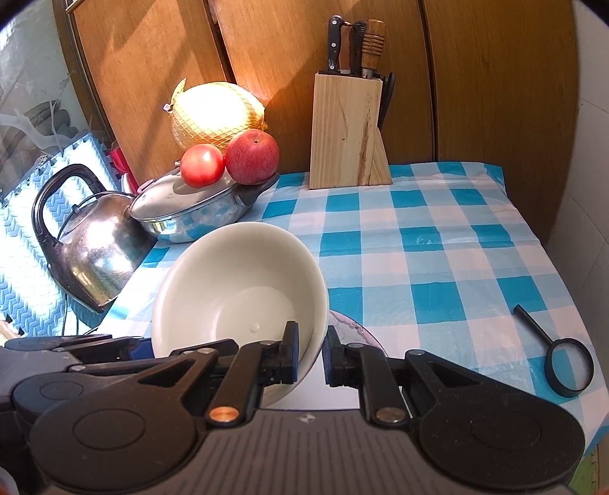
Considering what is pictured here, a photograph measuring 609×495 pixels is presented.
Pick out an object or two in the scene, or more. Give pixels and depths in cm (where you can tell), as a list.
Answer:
- netted melon (217,114): 40.3 cm
- wooden knife block (348,131): 44.5 cm
- lidded steel pan (197,213): 40.7 cm
- black magnifying glass (567,365)
- patterned plate (355,329): 20.9 cm
- tomato (202,165): 37.6 cm

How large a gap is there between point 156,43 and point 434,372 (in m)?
0.711

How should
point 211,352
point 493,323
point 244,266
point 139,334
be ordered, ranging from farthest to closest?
point 139,334 > point 493,323 > point 244,266 > point 211,352

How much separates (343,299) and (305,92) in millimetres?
401

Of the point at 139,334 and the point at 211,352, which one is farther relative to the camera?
the point at 139,334

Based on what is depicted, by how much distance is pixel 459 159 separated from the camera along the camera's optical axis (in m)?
0.509

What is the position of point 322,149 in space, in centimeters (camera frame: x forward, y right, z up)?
(47.5, 2.8, 20.4)

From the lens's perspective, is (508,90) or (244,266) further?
(508,90)

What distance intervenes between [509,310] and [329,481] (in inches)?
12.15

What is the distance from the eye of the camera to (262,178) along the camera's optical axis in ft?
1.323

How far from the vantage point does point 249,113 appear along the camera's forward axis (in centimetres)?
43.4

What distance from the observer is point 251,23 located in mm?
374

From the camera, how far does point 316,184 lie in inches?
20.62

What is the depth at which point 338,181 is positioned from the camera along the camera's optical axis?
0.512 m

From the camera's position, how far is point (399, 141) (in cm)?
51.5

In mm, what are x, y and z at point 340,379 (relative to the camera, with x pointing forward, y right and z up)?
(95, 12, -41)

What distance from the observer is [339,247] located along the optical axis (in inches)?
15.27

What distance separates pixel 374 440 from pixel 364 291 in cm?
27.8
